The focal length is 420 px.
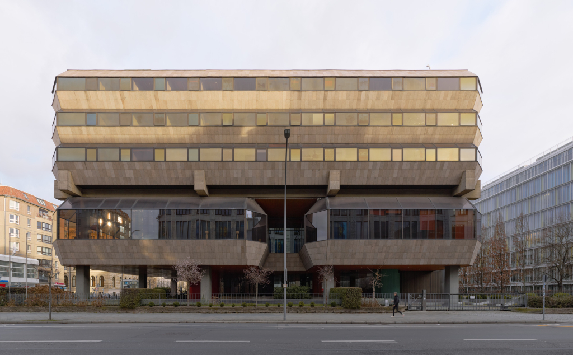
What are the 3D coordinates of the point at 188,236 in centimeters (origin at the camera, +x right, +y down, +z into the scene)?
(-881, 527, 3784)

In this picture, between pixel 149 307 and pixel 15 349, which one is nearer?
pixel 15 349

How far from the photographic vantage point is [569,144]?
230 ft

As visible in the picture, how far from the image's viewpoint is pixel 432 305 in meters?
34.3

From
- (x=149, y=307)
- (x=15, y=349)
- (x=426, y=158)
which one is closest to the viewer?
(x=15, y=349)

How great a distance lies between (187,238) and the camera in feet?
124

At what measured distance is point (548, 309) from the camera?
3092cm

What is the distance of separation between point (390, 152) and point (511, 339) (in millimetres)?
23281

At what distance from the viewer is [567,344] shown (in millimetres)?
15070

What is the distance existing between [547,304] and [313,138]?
2297 cm

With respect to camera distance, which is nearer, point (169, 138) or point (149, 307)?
point (149, 307)

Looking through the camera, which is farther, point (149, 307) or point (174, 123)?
point (174, 123)

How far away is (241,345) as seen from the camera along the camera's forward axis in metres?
14.2

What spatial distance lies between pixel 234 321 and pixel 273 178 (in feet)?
52.9

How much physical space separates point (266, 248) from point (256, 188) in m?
6.30

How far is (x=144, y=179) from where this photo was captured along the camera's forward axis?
38.6m

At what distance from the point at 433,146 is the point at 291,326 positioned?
23170mm

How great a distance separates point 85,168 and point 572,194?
70297 mm

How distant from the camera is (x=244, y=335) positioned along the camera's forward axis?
17469 mm

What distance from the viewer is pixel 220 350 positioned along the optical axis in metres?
13.3

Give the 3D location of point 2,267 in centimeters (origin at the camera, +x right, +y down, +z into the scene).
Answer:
(-5198, 1654, 7681)

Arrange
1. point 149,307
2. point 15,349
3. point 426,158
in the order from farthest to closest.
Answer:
point 426,158, point 149,307, point 15,349

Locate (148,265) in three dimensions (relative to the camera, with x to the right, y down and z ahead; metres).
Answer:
(-13.16, 8.38, 39.88)
